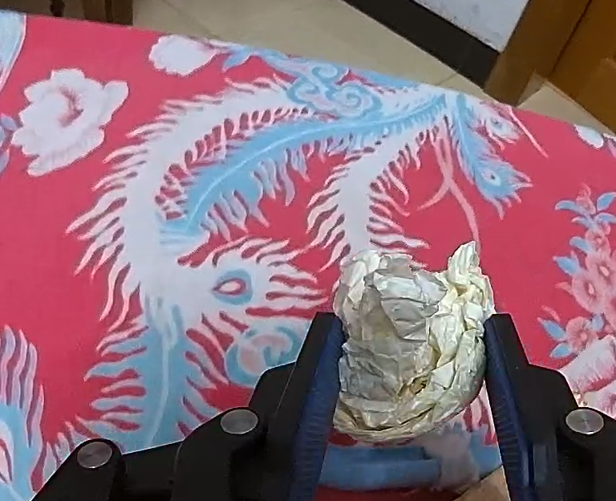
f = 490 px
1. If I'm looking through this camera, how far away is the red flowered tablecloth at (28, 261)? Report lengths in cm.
17.3 centimeters
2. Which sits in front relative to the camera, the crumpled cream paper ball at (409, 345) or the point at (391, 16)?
The crumpled cream paper ball at (409, 345)
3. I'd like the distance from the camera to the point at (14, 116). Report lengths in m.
0.212 meters
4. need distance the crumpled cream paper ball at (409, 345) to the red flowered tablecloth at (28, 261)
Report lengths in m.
0.148 meters
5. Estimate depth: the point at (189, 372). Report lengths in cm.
16.1 centimeters
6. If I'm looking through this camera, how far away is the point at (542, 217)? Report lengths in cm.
23.1 centimeters
